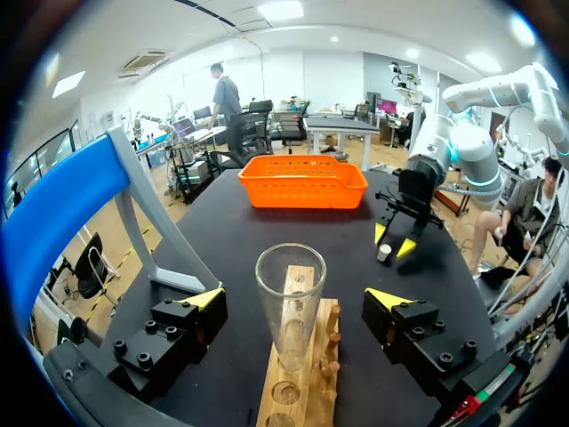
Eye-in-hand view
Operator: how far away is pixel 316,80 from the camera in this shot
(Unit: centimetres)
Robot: roughly 384.8 cm
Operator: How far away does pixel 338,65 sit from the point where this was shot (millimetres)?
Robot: roughly 3531 mm
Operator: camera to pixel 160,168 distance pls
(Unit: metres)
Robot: roughly 3.458 m
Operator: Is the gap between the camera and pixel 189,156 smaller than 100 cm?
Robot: no
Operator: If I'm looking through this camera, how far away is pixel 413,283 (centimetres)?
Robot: roughly 26.3 cm
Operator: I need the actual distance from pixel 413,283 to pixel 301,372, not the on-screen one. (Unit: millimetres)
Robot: roughly 247 mm
